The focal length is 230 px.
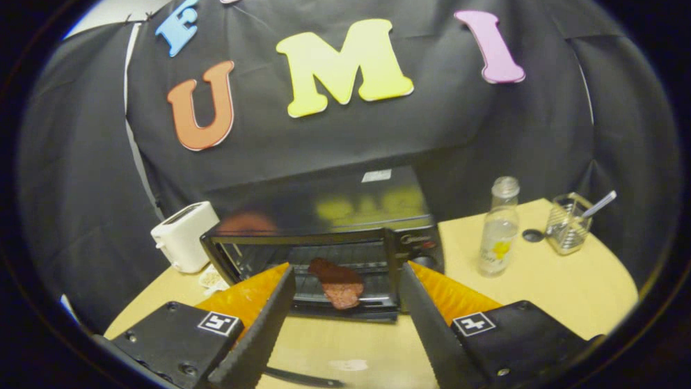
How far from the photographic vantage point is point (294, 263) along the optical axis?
1.365 ft

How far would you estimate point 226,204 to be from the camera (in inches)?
27.30

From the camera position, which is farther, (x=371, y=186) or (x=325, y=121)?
(x=325, y=121)

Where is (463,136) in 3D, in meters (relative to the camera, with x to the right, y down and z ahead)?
(0.324, -0.175, 0.533)

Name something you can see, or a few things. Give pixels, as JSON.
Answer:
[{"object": "wire holder", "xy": [567, 225]}, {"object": "glass bottle", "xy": [497, 228]}]

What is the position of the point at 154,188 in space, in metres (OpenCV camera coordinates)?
(-0.847, -0.010, 0.717)

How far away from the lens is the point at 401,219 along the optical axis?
0.826 ft

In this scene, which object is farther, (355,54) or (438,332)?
(355,54)

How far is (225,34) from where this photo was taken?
0.458 m

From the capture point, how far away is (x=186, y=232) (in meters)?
0.484

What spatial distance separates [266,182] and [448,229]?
53.1 centimetres

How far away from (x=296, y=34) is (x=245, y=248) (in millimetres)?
647

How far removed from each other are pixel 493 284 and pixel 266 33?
2.944 feet

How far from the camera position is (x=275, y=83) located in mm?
530

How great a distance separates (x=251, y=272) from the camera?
352 mm

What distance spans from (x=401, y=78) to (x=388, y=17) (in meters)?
0.239

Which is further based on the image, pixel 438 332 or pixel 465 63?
pixel 465 63

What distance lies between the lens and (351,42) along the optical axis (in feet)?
1.611
